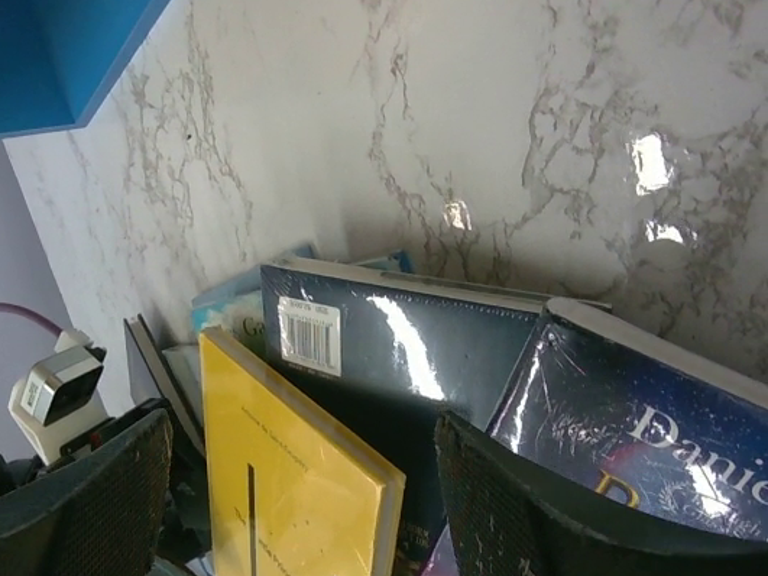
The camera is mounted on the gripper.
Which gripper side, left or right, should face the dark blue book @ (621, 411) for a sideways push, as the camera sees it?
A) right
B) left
A)
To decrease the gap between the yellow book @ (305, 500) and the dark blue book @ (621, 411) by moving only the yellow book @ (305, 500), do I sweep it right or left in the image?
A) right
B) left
A)
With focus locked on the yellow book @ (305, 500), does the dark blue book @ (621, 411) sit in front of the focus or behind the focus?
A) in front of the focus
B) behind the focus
A)
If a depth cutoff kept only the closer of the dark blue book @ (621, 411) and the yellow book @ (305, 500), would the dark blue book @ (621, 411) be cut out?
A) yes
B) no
B)
